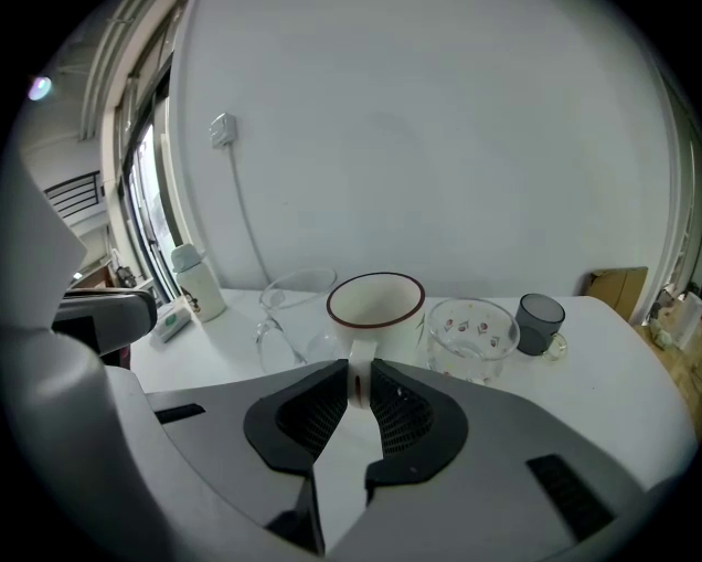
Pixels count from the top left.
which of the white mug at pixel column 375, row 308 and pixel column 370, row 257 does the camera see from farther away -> Pixel column 370, row 257 sits farther back.
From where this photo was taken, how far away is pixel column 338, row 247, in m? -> The depth is 0.418 m.
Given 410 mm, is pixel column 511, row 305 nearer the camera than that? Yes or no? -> Yes.
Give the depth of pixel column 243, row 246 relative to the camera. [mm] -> 504 mm from the camera.
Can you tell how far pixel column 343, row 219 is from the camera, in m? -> The camera is 0.380 m from pixel column 343, row 219.
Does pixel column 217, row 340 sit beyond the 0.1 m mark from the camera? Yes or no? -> Yes.
